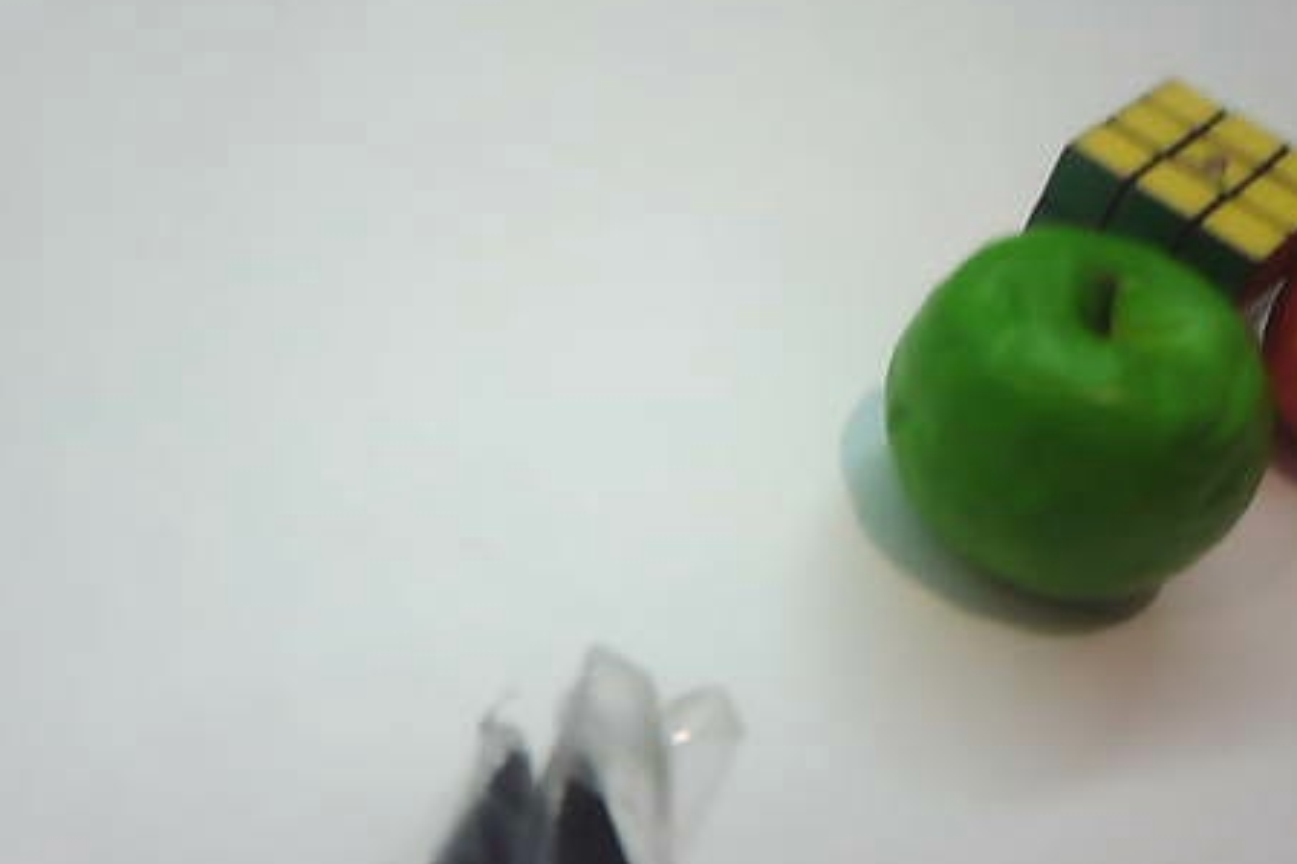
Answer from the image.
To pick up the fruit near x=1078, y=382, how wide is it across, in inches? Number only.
3.0
